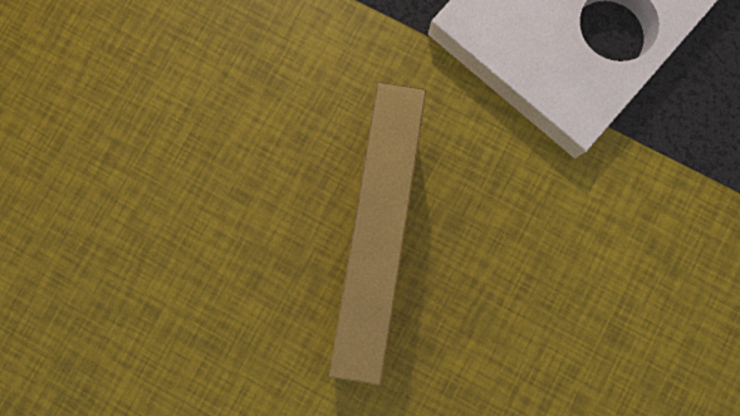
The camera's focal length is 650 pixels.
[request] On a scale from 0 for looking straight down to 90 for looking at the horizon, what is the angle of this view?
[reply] 8 deg
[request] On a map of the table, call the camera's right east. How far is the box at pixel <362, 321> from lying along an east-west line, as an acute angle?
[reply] 81 deg
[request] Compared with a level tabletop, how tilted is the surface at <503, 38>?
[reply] 0 deg
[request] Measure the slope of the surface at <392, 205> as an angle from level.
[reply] 0 deg
